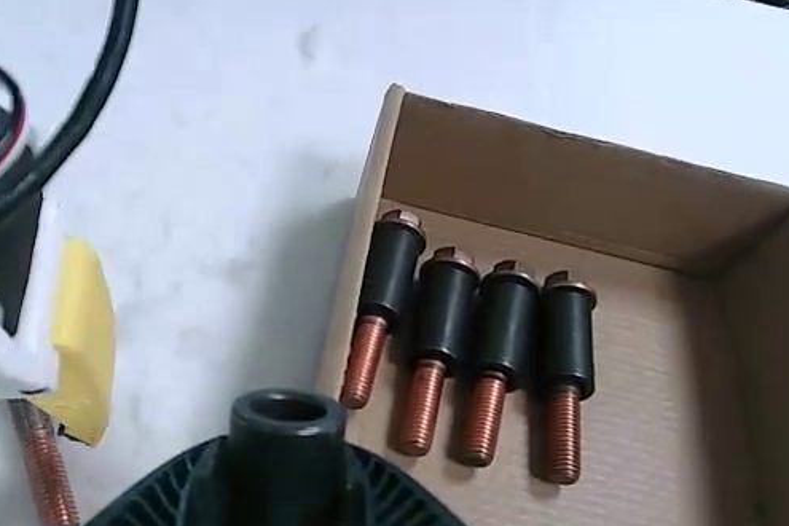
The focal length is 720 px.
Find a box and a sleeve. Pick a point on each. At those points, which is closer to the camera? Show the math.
Box: at (553, 177), depth ≈ 24.9 cm
Sleeve: at (284, 518), depth ≈ 12.0 cm
Comparison: 12.0 < 24.9
Closer to the camera: sleeve
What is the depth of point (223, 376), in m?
0.226
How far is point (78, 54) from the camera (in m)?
0.298
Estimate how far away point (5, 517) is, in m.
0.194
